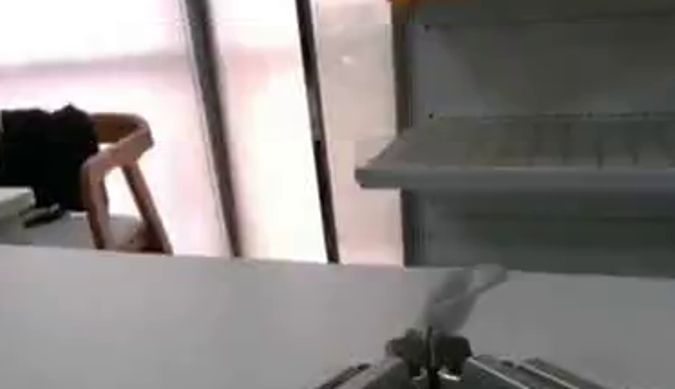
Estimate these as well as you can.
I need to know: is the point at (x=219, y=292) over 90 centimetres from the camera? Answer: no
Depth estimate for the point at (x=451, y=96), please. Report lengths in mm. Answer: Approximately 1357 millimetres.
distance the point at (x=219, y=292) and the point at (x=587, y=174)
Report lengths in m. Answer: I get 0.655 metres.
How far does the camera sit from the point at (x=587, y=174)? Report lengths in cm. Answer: Somewhere near 92.0 centimetres.
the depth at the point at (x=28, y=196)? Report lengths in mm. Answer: It's 929 millimetres away.
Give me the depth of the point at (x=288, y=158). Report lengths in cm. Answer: 185.5 centimetres from the camera.
